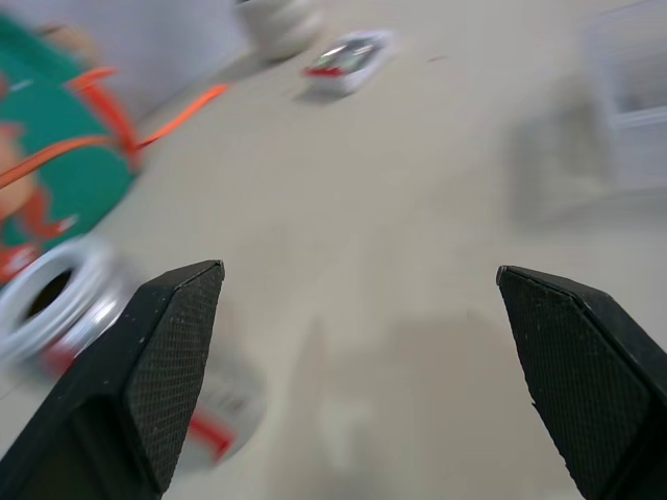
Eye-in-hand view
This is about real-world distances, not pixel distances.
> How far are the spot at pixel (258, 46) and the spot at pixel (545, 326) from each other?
Approx. 52.1 centimeters.
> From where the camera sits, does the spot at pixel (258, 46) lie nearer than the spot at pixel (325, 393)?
No.
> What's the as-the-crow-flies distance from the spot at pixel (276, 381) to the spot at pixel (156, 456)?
Approx. 14.4 centimeters.
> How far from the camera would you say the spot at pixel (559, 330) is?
Approx. 7.7 centimeters.
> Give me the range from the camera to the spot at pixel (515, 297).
Approx. 9.6 centimeters.
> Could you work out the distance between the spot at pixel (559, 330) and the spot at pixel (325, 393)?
Approx. 13.1 centimeters.
